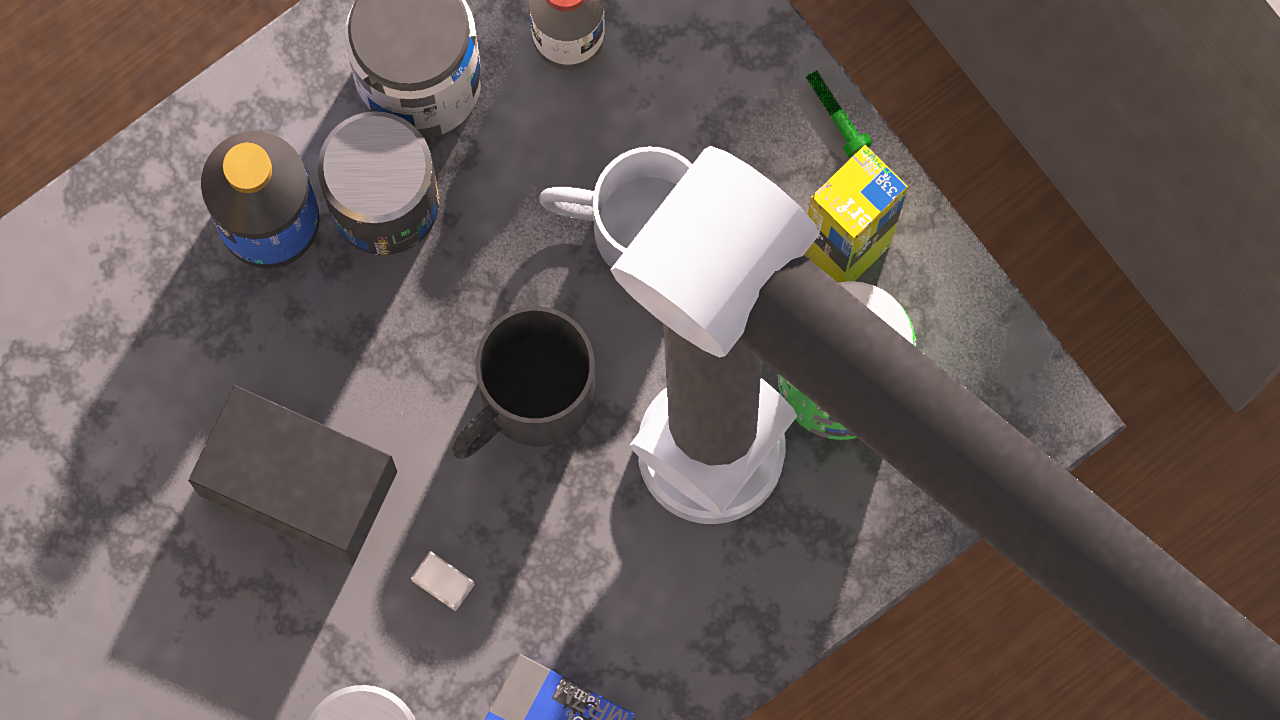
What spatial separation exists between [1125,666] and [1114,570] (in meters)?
1.21

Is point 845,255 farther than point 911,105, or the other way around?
point 911,105

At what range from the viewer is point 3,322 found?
8.929 feet

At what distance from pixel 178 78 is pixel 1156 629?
1.48 m

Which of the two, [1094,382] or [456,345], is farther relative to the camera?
[1094,382]

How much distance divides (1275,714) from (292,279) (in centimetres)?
83.7

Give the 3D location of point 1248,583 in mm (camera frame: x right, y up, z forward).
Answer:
(499, -183, 3339)

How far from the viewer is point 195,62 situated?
11.207 ft

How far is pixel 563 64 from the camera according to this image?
8.987 ft

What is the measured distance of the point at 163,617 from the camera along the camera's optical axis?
105.77 inches

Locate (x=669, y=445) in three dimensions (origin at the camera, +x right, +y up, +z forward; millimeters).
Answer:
(19, -54, 2581)

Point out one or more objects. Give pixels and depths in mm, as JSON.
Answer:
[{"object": "jar", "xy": [415, 60], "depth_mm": 2612}, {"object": "can", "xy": [379, 182], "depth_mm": 2626}]

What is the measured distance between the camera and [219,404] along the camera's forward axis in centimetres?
271.2

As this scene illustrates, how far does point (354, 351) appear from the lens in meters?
2.72

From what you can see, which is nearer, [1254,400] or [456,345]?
[456,345]

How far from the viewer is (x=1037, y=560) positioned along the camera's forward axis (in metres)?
2.13

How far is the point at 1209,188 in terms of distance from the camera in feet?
9.79

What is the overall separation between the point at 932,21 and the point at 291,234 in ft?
2.95
